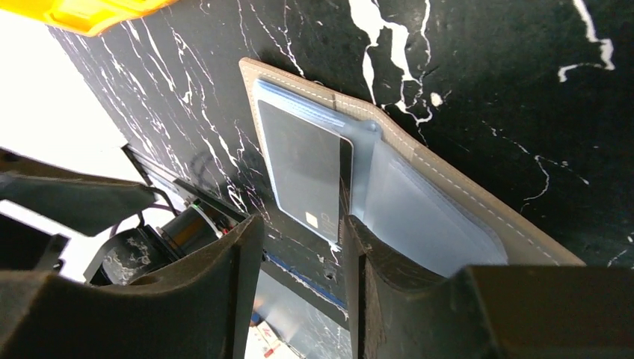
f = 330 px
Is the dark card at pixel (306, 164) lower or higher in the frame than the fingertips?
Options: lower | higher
higher

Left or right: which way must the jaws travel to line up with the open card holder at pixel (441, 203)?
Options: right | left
right

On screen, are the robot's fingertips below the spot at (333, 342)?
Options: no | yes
no

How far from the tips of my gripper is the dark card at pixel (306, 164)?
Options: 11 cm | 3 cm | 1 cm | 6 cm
3 cm

